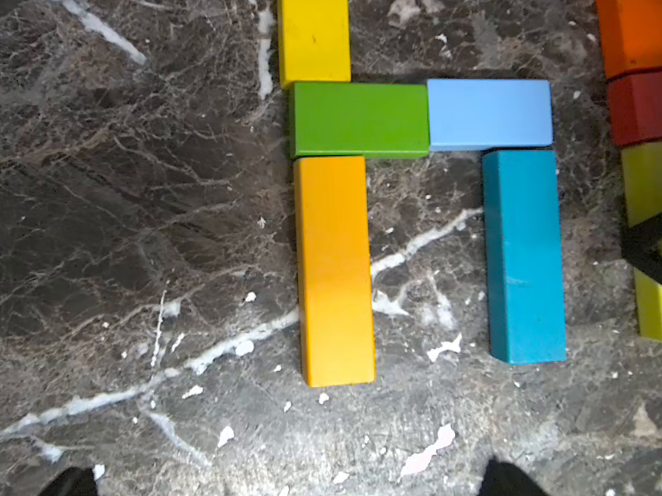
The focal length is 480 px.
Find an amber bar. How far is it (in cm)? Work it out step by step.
Position in the image: (335, 273)
Edges: (298, 273), (370, 269)
Size in pixels = √((370 - 298)² + (273 - 269)²) = 72 px
Actual size ≈ 3.1 cm
Depth = focal length × actual size / size in pixels = 480 × 3.1 / 72 = 20.7 cm
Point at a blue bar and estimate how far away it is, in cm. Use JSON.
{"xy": [523, 256], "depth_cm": 21.5}
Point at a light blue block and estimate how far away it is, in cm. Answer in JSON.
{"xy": [490, 115], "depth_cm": 21.6}
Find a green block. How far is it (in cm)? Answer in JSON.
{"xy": [360, 121], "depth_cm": 20.6}
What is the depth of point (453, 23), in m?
0.232
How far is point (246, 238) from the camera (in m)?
0.212
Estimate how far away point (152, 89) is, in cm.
21.0
